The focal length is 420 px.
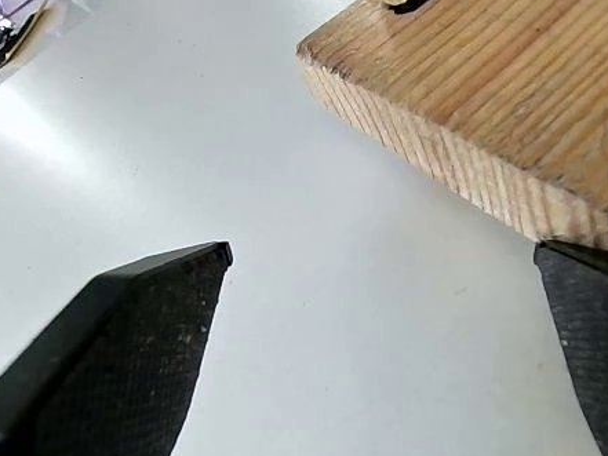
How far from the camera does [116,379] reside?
0.219 ft

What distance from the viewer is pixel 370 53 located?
0.142 metres

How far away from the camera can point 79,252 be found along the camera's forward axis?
215mm

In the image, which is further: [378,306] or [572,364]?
[378,306]

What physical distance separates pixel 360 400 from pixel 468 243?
5.4cm

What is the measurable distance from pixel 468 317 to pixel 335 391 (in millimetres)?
42

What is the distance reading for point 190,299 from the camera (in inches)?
3.53

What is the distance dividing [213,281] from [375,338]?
0.163 ft

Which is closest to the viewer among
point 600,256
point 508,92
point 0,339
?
point 600,256

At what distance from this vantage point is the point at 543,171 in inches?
3.18

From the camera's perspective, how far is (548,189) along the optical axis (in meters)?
0.080

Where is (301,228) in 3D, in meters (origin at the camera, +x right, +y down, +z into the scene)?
(-0.001, 0.000, 0.157)

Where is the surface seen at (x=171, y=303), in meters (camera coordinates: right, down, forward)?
(-0.024, 0.014, 0.082)

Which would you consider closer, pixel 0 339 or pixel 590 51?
pixel 590 51

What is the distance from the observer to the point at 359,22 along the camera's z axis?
0.158 metres

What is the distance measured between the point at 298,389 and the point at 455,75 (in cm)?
10.0

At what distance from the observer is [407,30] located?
138 mm

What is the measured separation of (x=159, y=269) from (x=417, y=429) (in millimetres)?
72

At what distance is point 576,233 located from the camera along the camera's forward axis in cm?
7.8

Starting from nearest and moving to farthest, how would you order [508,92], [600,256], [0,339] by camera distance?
[600,256]
[508,92]
[0,339]

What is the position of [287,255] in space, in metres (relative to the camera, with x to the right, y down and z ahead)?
(-0.006, 0.010, 0.152)

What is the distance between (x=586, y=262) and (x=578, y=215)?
1.2 centimetres

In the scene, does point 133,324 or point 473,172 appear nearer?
point 133,324
